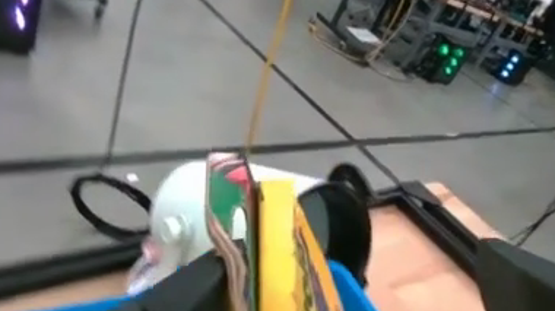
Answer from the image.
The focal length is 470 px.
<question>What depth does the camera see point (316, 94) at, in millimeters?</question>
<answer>about 3282 mm</answer>
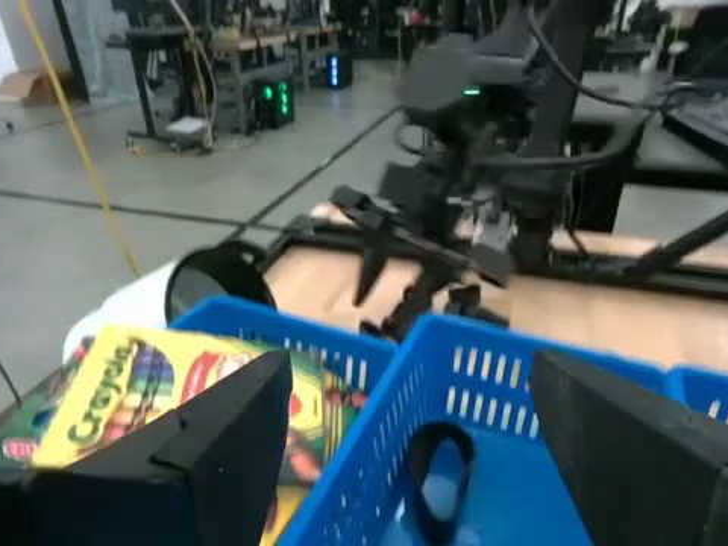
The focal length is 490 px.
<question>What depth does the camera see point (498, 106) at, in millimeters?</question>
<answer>about 419 mm</answer>
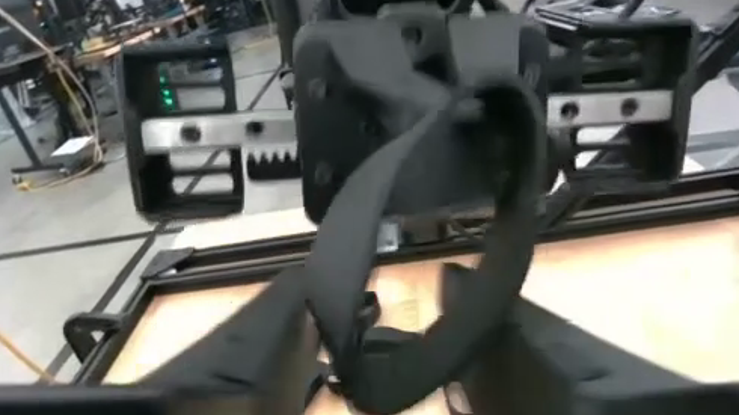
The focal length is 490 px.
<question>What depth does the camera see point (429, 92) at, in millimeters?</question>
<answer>about 118 mm</answer>
